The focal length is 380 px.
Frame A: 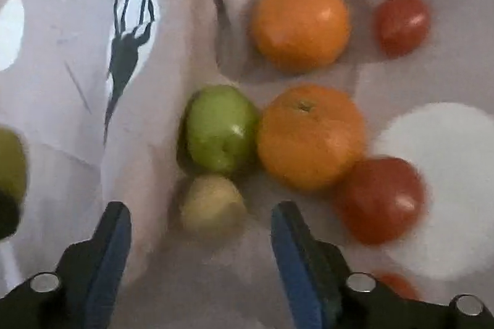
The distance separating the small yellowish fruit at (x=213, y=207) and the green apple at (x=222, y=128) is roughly 1.2 in.
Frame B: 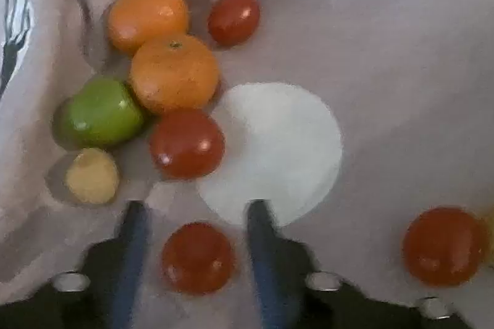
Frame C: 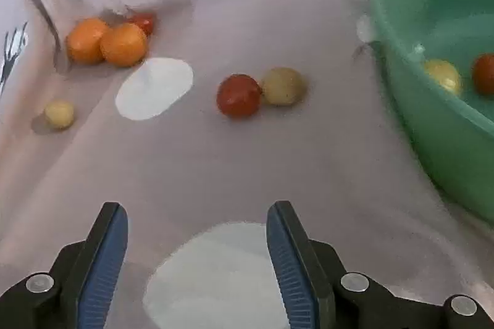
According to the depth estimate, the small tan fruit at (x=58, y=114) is 11.5 in from the camera.
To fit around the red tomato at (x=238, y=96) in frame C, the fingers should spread 1.1 in.
